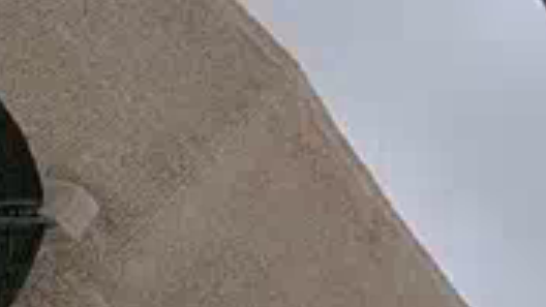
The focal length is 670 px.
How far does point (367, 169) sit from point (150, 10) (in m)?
0.14

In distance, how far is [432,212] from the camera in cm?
37.7

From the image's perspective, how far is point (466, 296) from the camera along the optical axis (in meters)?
0.38

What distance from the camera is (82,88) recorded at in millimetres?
268

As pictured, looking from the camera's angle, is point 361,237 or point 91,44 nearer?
point 91,44

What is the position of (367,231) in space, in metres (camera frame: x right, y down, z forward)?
(0.048, 0.040, 0.343)

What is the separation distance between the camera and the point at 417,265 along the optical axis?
360 mm

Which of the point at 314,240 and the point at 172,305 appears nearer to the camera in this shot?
the point at 172,305

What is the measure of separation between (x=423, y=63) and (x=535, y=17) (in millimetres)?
132

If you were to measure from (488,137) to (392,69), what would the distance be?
0.284ft

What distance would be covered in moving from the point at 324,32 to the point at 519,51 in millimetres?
173

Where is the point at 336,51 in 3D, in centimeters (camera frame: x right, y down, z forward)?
(3.3, -5.3, 35.9)

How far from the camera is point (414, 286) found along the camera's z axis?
13.98 inches

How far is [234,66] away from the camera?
315mm

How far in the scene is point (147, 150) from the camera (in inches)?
10.98

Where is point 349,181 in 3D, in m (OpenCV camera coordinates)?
(0.039, 0.015, 0.343)

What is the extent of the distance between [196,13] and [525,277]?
26.1 centimetres

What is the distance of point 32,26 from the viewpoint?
0.25 metres

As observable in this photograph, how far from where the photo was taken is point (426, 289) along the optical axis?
0.36 metres

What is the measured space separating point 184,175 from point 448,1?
224 mm
